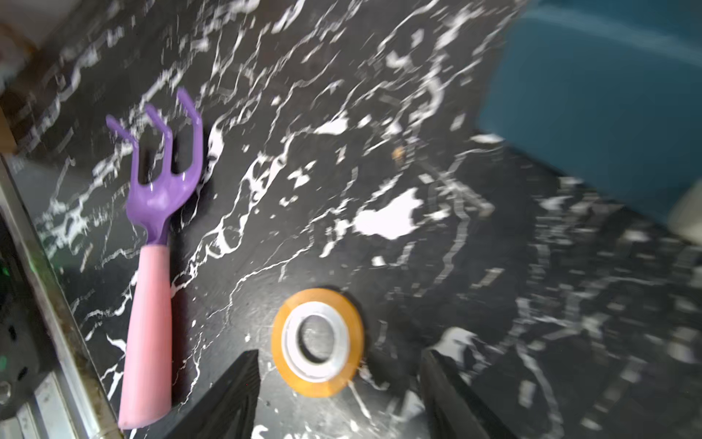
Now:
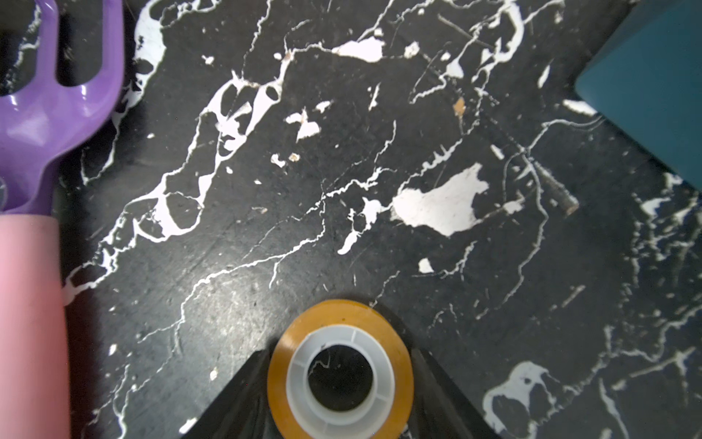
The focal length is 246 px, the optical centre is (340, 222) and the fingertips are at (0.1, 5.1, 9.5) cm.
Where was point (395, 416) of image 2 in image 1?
[351, 361]
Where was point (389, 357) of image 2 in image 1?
[345, 322]
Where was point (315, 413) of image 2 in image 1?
[301, 360]
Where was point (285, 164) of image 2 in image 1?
[288, 203]
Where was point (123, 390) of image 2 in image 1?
[198, 348]
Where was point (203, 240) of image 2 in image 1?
[242, 255]
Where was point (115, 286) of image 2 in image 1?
[196, 285]
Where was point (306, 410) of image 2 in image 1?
[295, 359]
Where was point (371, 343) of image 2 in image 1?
[333, 314]
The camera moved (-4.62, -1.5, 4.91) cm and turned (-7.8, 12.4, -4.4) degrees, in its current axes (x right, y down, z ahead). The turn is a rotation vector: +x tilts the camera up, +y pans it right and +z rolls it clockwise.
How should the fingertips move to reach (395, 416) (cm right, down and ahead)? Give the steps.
In image 1: (351, 361)
Lens distortion: small
With the camera's turn undone = (351, 361) rotated by (7.8, -12.4, 4.4) degrees = (289, 320)
Parallax in x = 289 - 395 = -106 px
Pixels from centre = 289 - 340 = -51 px
Depth = (focal length × move right - pixels from centre × move ahead) / parallax = (246 × (-4.62) - (-51) × 4.91) / (-106) = (-1136.52 - (-250.41)) / (-106) = -886.11 / (-106) = 8.4 cm
Right of the camera ≈ 1.9 cm
Down from the camera ≈ 6.2 cm
From the fingertips = (right, down, depth) - fingertips = (1.9, 6.2, 8.4) - (0.1, 5.1, 9.5) = (1.8, 1.1, -1.1) cm
Would the fingertips close on that exact spot? yes
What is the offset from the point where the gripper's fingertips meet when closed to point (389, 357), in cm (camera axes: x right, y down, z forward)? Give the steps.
In image 1: (345, 322)
Lens distortion: small
With the camera's turn undone = (345, 322) rotated by (7.8, -12.4, 4.4) degrees = (286, 285)
Parallax in x = 286 - 389 = -103 px
Pixels from centre = 286 - 340 = -54 px
Depth = (focal length × move right - pixels from centre × move ahead) / parallax = (246 × (-4.62) - (-54) × 4.91) / (-103) = (-1136.52 - (-265.14)) / (-103) = -871.38 / (-103) = 8.5 cm
Right of the camera ≈ 1.7 cm
Down from the camera ≈ 4.3 cm
From the fingertips = (right, down, depth) - fingertips = (1.7, 4.3, 8.5) - (0.1, 5.1, 9.5) = (1.6, -0.8, -1.0) cm
Would the fingertips close on that exact spot? maybe
